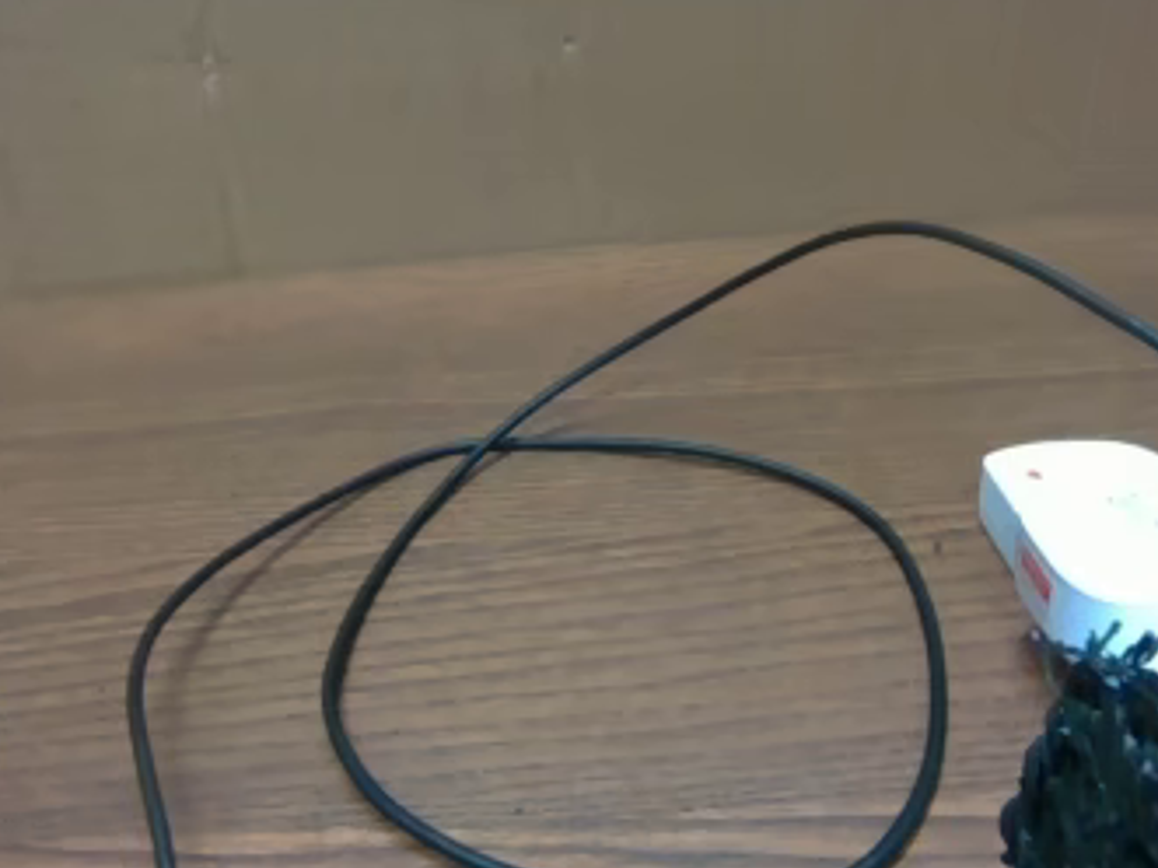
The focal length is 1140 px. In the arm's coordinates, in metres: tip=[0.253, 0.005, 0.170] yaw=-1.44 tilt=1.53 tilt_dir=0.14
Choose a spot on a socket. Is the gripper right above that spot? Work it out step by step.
Socket: at (1128, 558)
Where the gripper would land: below the image
Error right in the image ≈ 0.151 m
Error up in the image ≈ 0.164 m
Image right, in the arm's axes = (cos(yaw), sin(yaw)) = (cos(-1.44), sin(-1.44)) = (0.130, -0.991)
Image up, in the arm's axes = (-sin(yaw), cos(yaw)) = (0.991, 0.130)
Move = error right × image right + error up × image up = 0.151 × (0.130, -0.991) + 0.164 × (0.991, 0.130) = (0.182, -0.128) m
Goal = tip + move = (0.253, 0.005) + (0.182, -0.128) = (0.435, -0.123) m
Distance to move = √(0.182² + (-0.128)²) = 0.223 m
Lined up (within 0.02 m)? 0.223 ≥ 0.02, so no
